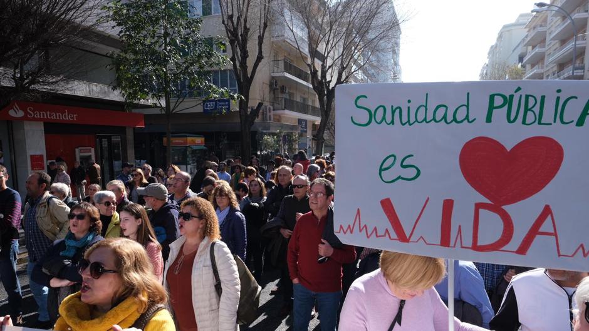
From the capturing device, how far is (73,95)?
39.5ft

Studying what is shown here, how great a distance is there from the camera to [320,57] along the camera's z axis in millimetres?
29062

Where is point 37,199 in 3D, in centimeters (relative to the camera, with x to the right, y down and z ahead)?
(-317, 42, 445)

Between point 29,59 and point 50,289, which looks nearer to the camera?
point 50,289

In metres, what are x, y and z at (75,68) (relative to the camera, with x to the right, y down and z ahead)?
(-6.29, -2.79, 10.36)

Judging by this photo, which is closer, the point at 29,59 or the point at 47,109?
the point at 29,59

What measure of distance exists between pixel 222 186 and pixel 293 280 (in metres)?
1.45

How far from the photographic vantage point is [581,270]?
1425 mm

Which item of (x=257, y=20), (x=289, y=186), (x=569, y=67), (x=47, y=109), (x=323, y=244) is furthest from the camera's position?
(x=569, y=67)

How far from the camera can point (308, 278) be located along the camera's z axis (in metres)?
3.25

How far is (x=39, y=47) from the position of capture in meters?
7.31

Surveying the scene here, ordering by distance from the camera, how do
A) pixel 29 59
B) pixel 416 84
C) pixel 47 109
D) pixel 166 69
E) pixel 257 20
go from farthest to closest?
pixel 257 20
pixel 47 109
pixel 166 69
pixel 29 59
pixel 416 84

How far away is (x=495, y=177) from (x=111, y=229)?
3.58 meters

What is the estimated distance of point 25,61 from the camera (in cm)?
743

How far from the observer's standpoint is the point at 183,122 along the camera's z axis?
26.0 m

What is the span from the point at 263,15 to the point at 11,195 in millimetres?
13567

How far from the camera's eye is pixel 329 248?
10.4 ft

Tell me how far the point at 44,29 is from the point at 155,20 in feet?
8.35

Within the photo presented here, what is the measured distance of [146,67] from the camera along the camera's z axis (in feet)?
29.8

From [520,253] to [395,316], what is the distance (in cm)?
61

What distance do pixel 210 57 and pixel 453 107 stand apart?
30.7ft

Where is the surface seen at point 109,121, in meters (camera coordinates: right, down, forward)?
(-7.33, -1.76, 14.28)

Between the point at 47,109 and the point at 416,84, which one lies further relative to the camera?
the point at 47,109
